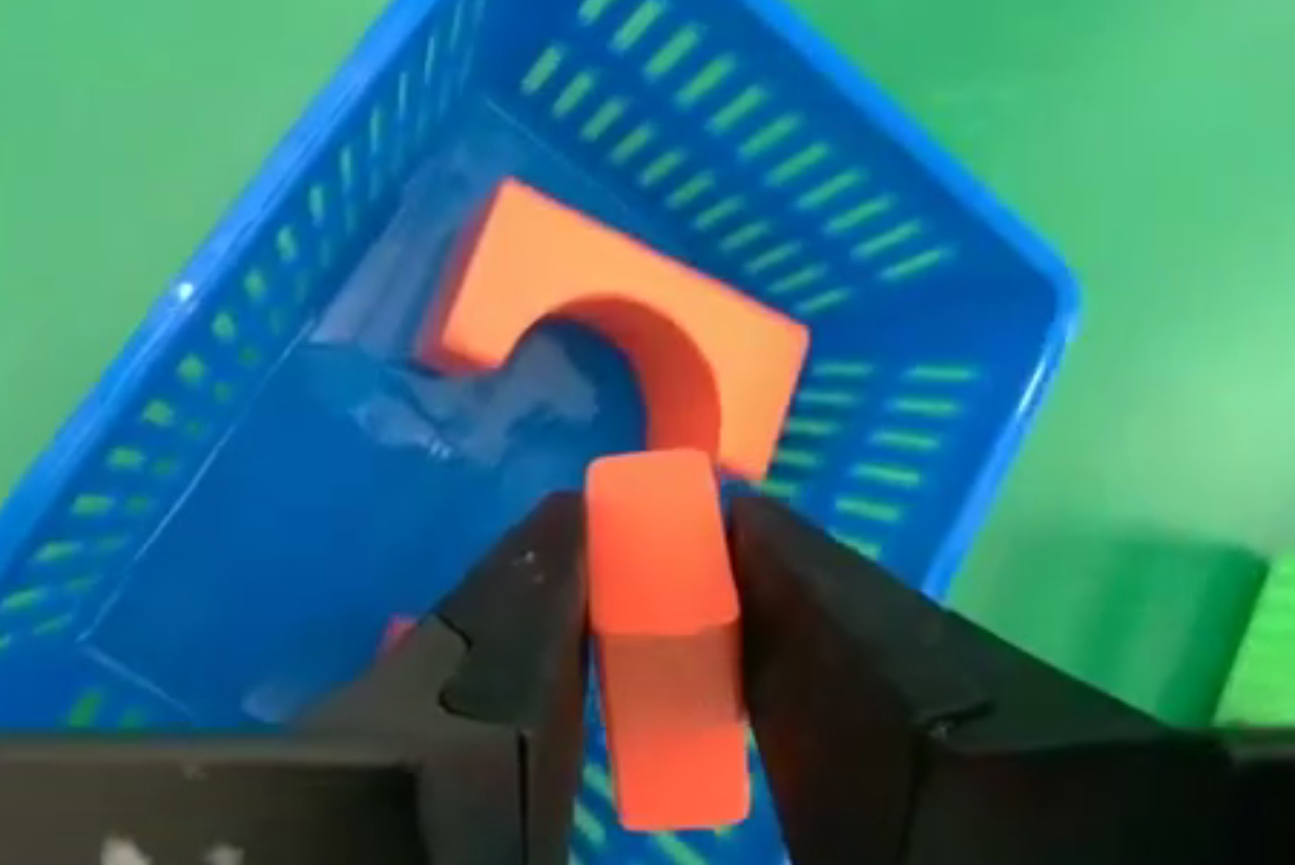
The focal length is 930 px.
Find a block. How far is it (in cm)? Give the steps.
Location: (658, 567)
Edges: (652, 451), (679, 829)
Size in pixels = √((679 − 652)² + (829 − 451)²) = 379 px
Physical size ≈ 3.7 cm
Distance = focal length × physical size / size in pixels = 930 × 3.7 / 379 = 9.1 cm
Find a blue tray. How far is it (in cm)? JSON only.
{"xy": [277, 484], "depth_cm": 16.2}
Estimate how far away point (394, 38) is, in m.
0.11
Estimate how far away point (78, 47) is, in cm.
15.4
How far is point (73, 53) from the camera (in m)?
0.15
